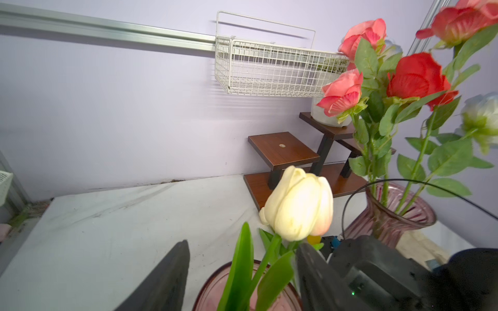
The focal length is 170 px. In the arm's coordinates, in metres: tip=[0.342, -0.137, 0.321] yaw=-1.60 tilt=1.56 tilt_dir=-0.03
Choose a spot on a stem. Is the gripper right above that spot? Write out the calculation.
Stem: pixel (429, 126)
Going straight down, the gripper lands at: (235, 305)
Error right in the picture ≈ 0.290 m
Error up in the picture ≈ 0.201 m
Picture right, in the arm's axes = (cos(yaw), sin(yaw)) = (cos(-1.60), sin(-1.60)) = (-0.029, -1.000)
Picture up, in the arm's axes = (-sin(yaw), cos(yaw)) = (1.000, -0.029)
Move = error right × picture right + error up × picture up = 0.290 × (-0.029, -1.000) + 0.201 × (1.000, -0.029) = (0.193, -0.296) m
Target = tip + move = (0.342, -0.137) + (0.193, -0.296) = (0.535, -0.433) m
Length of the move = √(0.193² + (-0.296)²) = 0.353 m
Lined up (within 0.02 m)? 0.353 ≥ 0.02, so no
